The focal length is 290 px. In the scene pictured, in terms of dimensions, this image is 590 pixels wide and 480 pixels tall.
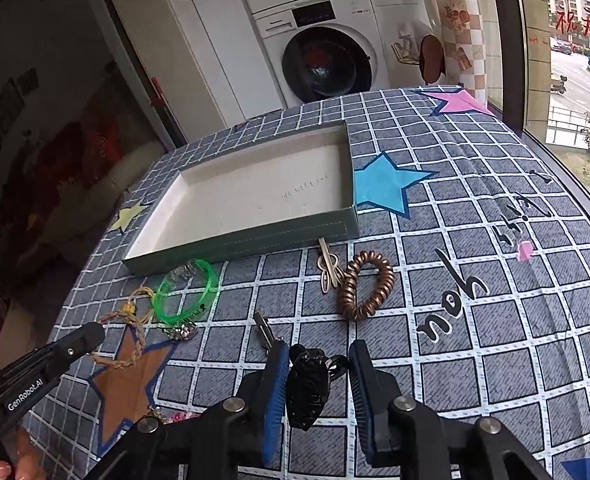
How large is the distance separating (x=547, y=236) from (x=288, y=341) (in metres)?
0.248

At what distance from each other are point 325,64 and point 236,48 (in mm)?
496

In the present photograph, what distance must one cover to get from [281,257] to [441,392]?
0.603 ft

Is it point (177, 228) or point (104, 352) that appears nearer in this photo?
point (104, 352)

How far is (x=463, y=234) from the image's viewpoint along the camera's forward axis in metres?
0.221

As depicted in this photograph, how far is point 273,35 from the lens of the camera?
1.228 meters

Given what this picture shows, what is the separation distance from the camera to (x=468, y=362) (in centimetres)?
14.8

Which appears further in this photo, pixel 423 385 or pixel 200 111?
pixel 200 111

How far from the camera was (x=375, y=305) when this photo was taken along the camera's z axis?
18.7 centimetres

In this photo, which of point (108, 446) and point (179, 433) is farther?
point (108, 446)

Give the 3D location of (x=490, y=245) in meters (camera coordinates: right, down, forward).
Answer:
(0.165, 0.000, 0.203)

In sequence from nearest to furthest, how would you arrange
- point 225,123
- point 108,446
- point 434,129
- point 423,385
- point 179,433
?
1. point 179,433
2. point 423,385
3. point 108,446
4. point 434,129
5. point 225,123

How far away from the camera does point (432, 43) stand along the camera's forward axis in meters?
0.926

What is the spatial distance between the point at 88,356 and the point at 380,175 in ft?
1.390

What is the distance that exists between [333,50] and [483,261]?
1338mm

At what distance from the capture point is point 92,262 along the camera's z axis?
0.444 meters

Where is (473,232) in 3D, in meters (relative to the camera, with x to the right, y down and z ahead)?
(0.155, -0.011, 0.219)

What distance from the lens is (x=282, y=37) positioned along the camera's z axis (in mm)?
1228

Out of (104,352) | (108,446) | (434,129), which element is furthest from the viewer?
(434,129)

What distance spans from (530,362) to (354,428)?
127mm

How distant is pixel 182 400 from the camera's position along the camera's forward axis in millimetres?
196

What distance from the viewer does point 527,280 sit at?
16.9cm

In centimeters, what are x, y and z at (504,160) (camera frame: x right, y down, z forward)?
(25.1, -10.8, 27.5)
